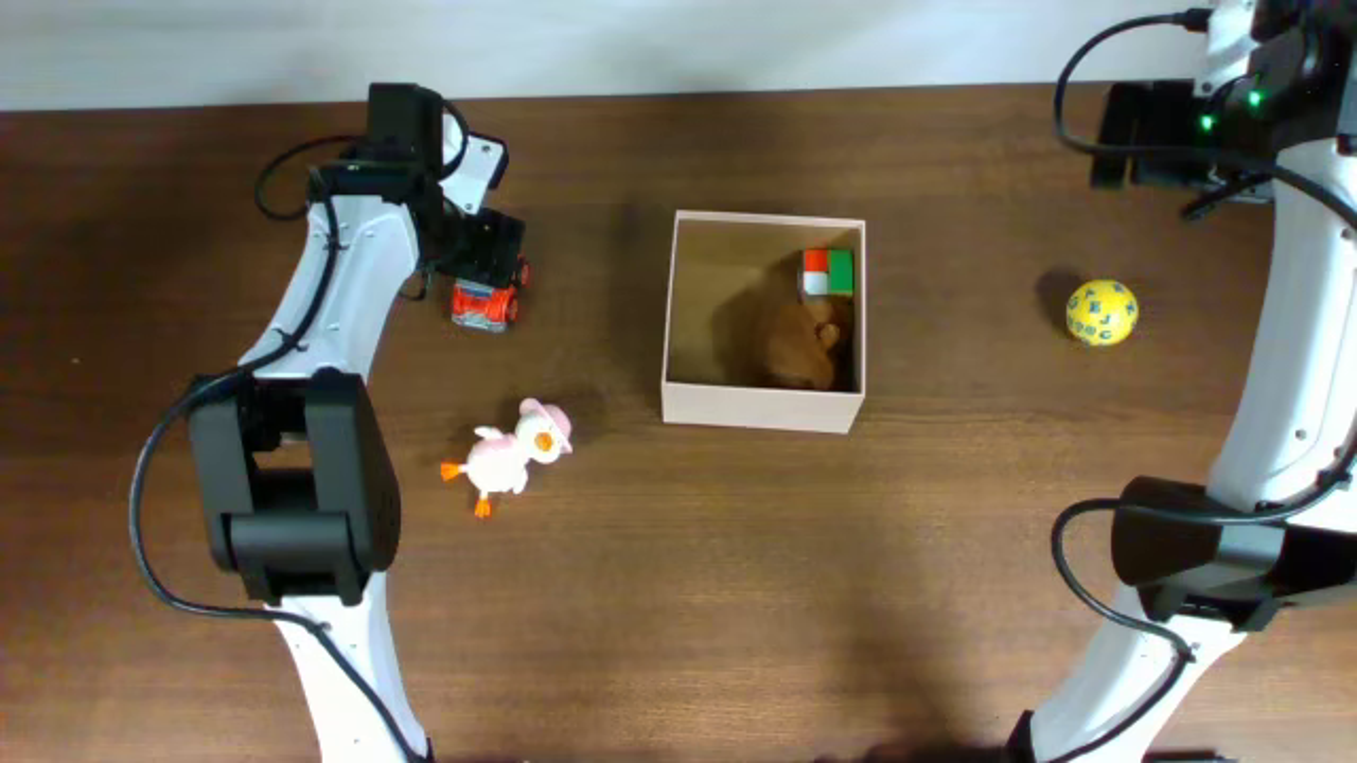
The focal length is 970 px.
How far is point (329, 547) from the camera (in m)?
0.543
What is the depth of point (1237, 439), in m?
0.490
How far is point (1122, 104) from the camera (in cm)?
63.7
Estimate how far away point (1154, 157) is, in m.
0.617
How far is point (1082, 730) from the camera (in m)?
0.635
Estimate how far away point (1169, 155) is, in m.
0.616
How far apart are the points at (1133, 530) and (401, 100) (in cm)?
58.7
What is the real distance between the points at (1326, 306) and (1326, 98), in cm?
9.5
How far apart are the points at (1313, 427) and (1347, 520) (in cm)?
4.7
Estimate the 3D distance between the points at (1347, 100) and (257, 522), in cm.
58.4
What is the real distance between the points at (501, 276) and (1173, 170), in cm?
54.3
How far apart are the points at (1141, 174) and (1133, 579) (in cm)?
25.8
